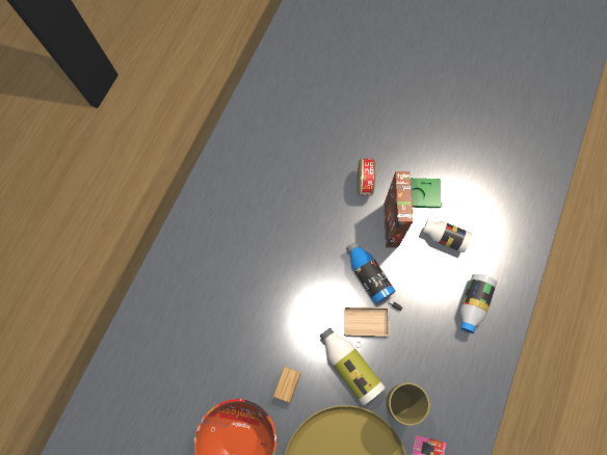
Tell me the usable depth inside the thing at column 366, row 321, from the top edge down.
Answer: 16 mm
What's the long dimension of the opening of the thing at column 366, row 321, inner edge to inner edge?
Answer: 93 mm
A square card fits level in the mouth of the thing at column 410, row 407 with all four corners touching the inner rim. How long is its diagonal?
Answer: 71 mm
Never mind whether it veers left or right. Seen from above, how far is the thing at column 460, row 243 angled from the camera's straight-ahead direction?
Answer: 61 degrees
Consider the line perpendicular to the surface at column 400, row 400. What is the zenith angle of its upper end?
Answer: 0 degrees
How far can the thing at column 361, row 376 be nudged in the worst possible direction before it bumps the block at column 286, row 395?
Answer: 63 mm
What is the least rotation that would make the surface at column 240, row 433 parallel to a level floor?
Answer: 0 degrees
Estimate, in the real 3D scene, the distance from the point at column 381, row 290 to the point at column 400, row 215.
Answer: 179 mm
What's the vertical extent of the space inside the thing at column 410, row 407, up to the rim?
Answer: 115 mm
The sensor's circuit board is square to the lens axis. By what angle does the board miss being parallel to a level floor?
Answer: 19 degrees
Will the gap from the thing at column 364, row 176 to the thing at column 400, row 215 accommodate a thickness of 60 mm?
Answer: no
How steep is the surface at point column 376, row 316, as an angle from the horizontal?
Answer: 0 degrees
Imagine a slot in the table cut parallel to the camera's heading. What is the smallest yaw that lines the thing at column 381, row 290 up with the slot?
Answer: 26 degrees
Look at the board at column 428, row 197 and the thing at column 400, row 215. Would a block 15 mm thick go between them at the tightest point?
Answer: yes
